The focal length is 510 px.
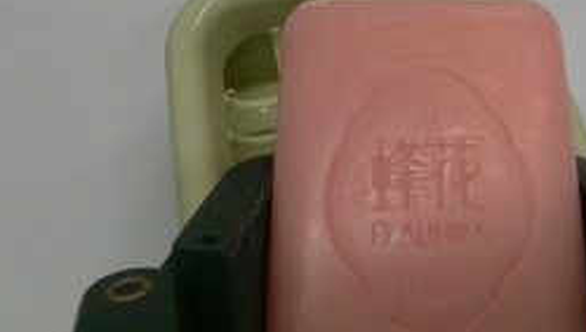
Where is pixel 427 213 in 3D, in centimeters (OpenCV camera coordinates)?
(2.1, 0.7, 7.6)

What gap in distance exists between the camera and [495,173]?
7.6cm

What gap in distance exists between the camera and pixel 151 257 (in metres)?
0.131

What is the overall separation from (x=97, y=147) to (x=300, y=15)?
0.258 feet

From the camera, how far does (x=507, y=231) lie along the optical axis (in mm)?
74

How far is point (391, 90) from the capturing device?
0.082 m

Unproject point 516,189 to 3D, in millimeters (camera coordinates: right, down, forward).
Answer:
(35, 4, 75)

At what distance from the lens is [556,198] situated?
0.075 m

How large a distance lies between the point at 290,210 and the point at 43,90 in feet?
0.337

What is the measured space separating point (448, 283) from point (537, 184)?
0.069 feet

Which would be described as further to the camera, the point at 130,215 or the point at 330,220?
the point at 130,215

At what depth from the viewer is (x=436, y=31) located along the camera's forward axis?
0.085m

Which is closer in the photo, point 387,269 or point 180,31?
point 387,269

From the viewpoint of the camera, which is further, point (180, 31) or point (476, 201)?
point (180, 31)

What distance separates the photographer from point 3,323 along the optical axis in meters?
0.130

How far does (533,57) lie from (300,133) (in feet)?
0.134

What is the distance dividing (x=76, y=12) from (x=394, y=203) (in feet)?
0.416

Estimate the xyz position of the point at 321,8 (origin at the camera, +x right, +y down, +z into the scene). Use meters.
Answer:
(0.005, -0.028, 0.089)

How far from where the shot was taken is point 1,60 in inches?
6.21

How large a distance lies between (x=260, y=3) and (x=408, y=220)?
0.069 m

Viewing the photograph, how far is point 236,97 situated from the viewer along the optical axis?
0.418 feet
